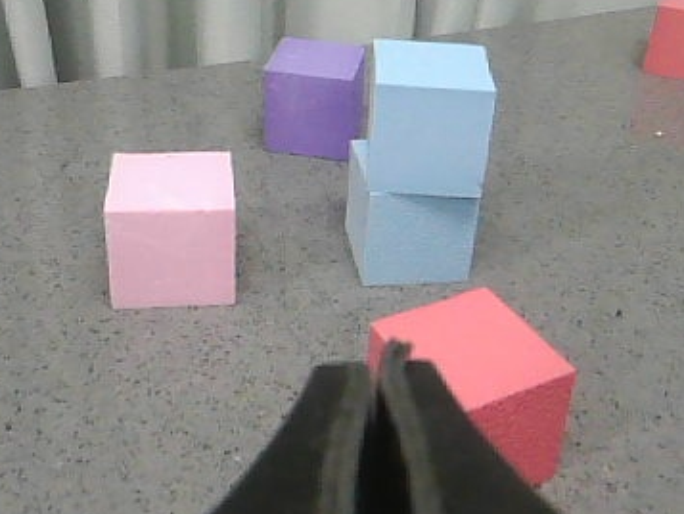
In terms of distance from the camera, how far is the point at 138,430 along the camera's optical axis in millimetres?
416

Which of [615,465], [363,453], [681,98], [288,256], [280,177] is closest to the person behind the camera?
[363,453]

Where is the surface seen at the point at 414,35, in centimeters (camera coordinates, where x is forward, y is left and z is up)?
(85.3, -6.7, 20.4)

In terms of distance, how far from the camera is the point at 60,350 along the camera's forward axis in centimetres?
45.7

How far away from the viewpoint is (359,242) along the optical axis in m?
0.510

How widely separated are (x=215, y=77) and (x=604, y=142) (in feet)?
0.979

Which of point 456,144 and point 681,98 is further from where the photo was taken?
point 681,98

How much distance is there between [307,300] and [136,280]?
0.088 m

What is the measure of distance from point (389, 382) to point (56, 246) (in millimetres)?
446

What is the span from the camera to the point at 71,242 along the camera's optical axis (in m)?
0.532

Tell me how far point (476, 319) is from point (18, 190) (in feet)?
1.044

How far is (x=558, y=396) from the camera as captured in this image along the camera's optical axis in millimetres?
372

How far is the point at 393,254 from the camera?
0.499 metres

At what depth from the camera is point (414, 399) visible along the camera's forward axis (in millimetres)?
107

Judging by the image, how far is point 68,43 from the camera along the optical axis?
728 mm

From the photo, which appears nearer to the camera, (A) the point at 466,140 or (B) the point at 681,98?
(A) the point at 466,140

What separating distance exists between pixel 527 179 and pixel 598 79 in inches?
7.50

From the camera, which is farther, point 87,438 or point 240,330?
point 240,330

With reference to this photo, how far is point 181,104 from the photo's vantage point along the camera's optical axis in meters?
0.686

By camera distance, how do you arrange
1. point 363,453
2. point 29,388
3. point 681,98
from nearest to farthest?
point 363,453 < point 29,388 < point 681,98

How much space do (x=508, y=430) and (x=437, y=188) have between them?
0.148m

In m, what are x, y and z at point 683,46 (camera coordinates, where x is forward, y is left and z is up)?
(0.760, -0.281, 0.173)

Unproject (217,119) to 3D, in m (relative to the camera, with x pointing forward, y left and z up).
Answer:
(0.668, 0.089, 0.098)
